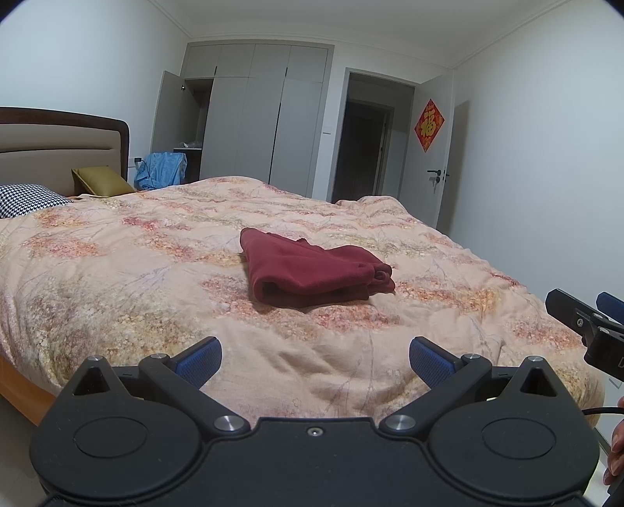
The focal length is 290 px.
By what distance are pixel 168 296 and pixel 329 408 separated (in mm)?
257

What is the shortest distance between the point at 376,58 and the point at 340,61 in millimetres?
421

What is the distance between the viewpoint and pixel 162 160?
2446mm

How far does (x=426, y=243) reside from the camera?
886mm

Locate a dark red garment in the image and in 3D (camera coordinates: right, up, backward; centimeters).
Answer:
[312, 269], at (-0.6, -0.3, -45.7)

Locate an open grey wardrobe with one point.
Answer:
(257, 124)

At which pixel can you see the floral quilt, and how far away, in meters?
(116, 273), 0.390 meters

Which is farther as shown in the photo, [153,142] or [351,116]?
[351,116]

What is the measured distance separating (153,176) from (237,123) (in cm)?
105.5

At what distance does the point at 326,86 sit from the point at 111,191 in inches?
94.31

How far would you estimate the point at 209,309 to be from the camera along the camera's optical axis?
14.01 inches

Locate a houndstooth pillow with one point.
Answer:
(27, 199)

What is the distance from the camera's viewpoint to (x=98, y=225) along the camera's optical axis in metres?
0.621

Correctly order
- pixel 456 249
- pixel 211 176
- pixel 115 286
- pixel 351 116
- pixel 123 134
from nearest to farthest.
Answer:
pixel 115 286 < pixel 456 249 < pixel 123 134 < pixel 211 176 < pixel 351 116

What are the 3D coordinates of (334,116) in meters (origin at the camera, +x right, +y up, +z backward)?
(0.199, 1.613, -2.833)

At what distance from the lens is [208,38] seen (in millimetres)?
2474

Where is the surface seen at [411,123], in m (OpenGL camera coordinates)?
(1.051, 1.587, -2.818)

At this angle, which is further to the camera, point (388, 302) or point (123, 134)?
point (123, 134)

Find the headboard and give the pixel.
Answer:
[59,144]

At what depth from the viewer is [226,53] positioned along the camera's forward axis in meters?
2.546

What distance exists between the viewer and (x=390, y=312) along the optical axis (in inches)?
16.92

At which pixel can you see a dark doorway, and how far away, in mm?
(363, 151), 4445 mm

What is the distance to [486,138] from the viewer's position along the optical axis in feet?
6.815
